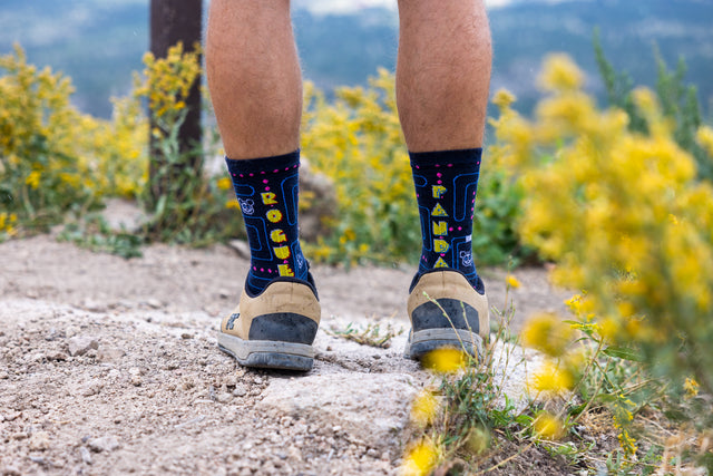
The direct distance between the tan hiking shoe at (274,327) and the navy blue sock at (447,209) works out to twenty-four centimetres.
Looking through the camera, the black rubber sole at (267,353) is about one hundred four centimetres away.
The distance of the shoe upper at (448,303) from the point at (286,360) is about nineteen centimetres.
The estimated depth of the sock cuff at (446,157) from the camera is one hundred three centimetres.
